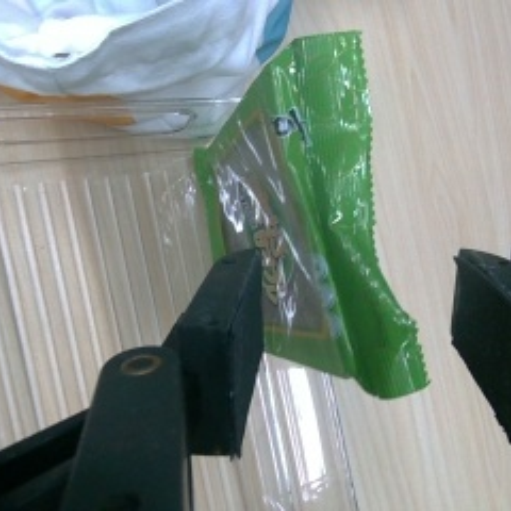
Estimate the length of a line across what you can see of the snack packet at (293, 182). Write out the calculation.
Actual span ≈ 10.4 cm
Opposite edges: (270, 63), (332, 374)
Apparent span = √((332 - 270)² + (374 - 63)²) = 317 px
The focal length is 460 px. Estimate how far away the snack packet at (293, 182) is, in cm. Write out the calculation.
Depth = focal length × actual span / apparent span = 460 × 10.4 / 317 = 15.1 cm
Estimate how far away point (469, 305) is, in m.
0.093
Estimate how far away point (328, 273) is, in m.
0.147
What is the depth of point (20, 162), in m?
0.229
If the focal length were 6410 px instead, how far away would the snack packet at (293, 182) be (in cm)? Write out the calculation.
Depth = focal length × actual span / apparent span = 6410 × 10.4 / 317 = 210.3 cm
